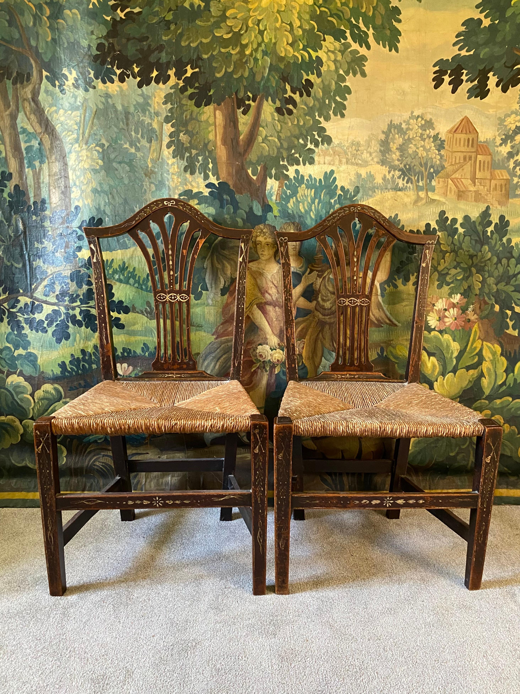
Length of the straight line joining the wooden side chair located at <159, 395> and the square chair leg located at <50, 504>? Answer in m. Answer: 0.35 meters
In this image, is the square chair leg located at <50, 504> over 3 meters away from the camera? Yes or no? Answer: no
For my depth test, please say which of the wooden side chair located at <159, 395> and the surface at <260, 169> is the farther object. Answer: the surface at <260, 169>
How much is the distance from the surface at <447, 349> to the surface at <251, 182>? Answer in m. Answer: 0.78 meters
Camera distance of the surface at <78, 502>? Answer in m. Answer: 1.23 meters
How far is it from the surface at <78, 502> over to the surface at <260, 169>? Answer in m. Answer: 1.03 meters
